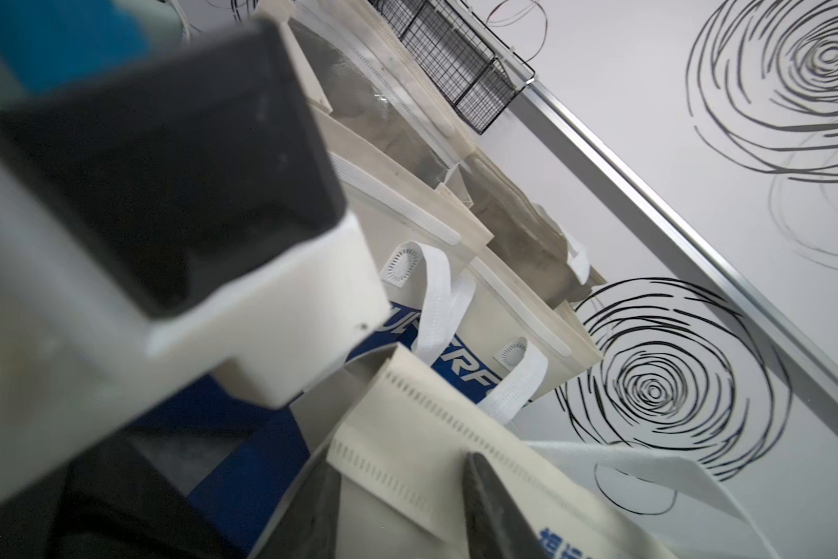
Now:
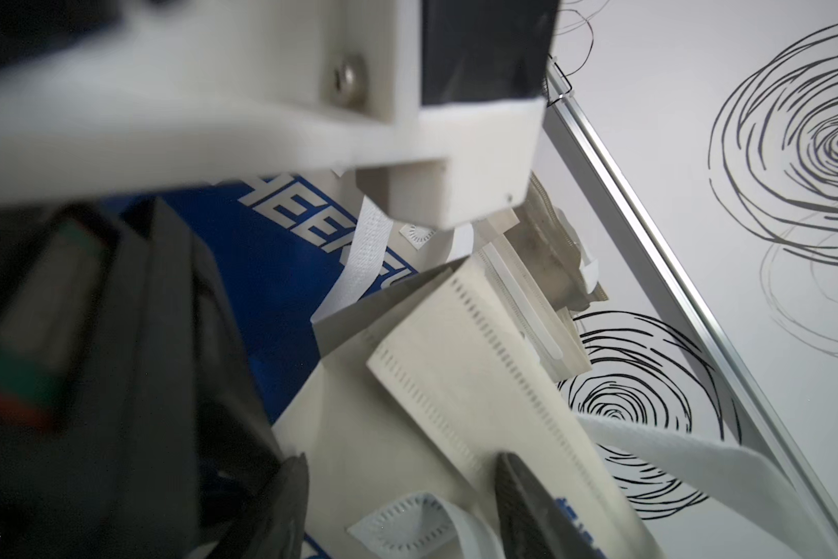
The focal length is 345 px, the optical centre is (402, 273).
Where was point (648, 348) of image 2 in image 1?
[671, 310]
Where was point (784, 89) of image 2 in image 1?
[751, 17]
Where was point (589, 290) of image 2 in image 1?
[583, 279]
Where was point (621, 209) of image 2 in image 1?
[610, 178]
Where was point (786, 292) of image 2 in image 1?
[802, 221]
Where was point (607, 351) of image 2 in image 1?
[630, 322]
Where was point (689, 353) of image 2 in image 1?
[715, 305]
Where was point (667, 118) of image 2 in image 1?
[638, 76]
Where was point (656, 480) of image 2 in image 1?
[709, 442]
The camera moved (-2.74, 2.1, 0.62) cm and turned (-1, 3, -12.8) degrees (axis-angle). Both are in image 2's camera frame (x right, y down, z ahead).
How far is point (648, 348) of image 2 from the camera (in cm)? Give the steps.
Match in image 1: (671, 310)
Lens distortion: small
Without the rotation = (671, 310) rotated by (1, -3, 12.8) degrees = (629, 357)
Parallax in x = 629 - 648 = -19 px
Pixels from centre = 629 - 402 = 227 px
Depth = (focal length * move right - pixels from centre * move ahead) / parallax = (345 * (-2.74) - 227 * 0.62) / (-19) = (-945.3 - 140.74) / (-19) = -1086.04 / (-19) = 57.2 cm
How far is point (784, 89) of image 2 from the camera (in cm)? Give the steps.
Match in image 1: (751, 17)
Lens distortion: small, but non-square pixels can throw off triangulation
Depth ≈ 49.9 cm
